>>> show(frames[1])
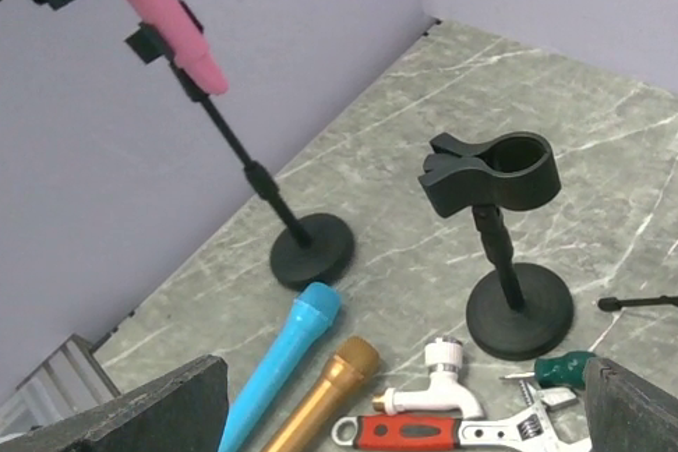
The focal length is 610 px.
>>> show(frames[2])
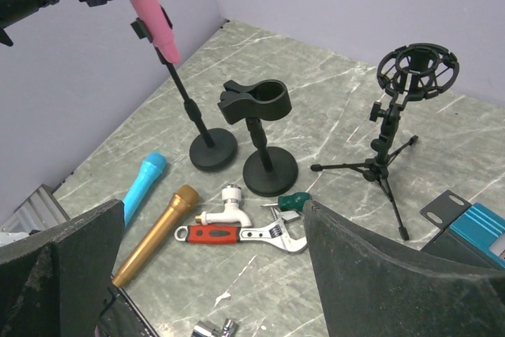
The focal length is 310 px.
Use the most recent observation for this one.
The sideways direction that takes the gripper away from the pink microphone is right.
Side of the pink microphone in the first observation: left.
